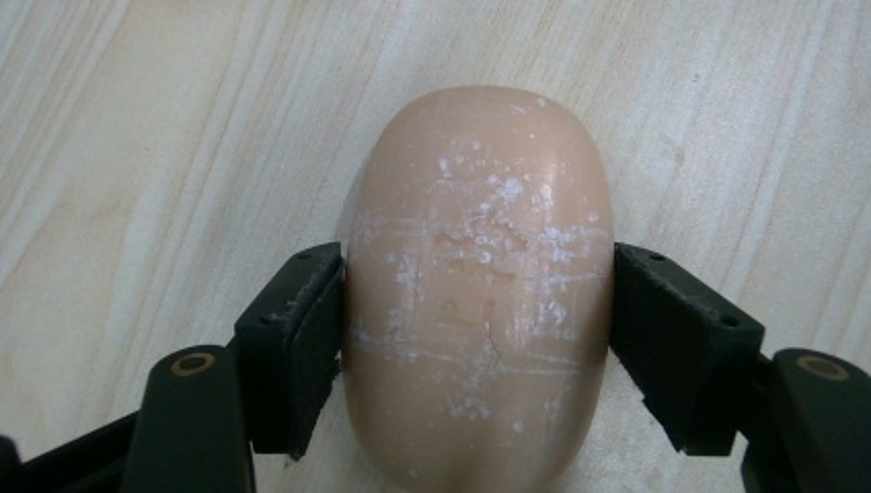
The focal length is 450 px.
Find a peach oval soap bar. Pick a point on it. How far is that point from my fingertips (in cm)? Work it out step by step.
Where the fingertips would meet: at (473, 276), depth ≈ 11.4 cm
Peach oval soap bar: at (481, 247), depth ≈ 7.7 cm
Forward = object depth - fingertip depth = 7.7 - 11.4 = -3.7 cm
Right of the fingertips ≈ -0.2 cm
Down from the fingertips ≈ -0.7 cm
Total distance = √(forward² + right² + down²) = √((-3.7)² + (-0.2)² + (-0.7)²) = 3.8 cm
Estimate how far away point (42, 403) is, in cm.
12.1
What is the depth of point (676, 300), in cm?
7.3
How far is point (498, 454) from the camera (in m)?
0.077
